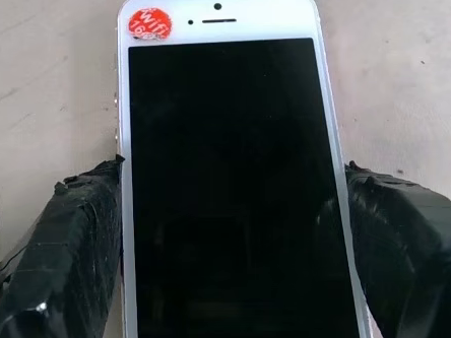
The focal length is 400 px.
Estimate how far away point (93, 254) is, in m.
0.07
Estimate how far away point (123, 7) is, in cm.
11.5
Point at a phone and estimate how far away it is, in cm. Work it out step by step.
Location: (235, 203)
Edge pixels: (122, 199), (346, 191)
Size in the image = sqrt((346 - 122)^2 + (199 - 191)^2) = 224 px
Real size: about 5.5 cm
Distance from the camera = focal length * real size / size in the image = 400 * 5.5 / 224 = 9.8 cm
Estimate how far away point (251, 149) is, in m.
0.10
